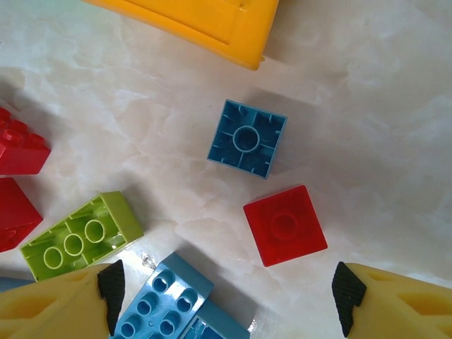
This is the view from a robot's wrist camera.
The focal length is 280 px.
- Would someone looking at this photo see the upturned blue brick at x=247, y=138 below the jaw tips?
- No.
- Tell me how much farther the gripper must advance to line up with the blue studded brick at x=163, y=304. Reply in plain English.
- About 34 mm, forward only.
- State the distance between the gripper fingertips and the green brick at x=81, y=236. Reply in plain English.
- Distance is 104 mm.
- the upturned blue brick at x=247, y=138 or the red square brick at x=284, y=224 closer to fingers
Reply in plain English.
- Looks like the red square brick.
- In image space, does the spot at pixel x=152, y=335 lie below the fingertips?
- Yes.
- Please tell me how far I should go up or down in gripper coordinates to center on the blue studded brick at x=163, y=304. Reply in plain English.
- It's 56 mm down.
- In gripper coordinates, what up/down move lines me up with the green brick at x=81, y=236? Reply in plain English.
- The gripper should go 28 mm down.
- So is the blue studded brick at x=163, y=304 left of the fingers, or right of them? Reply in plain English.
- Left, no doubt.
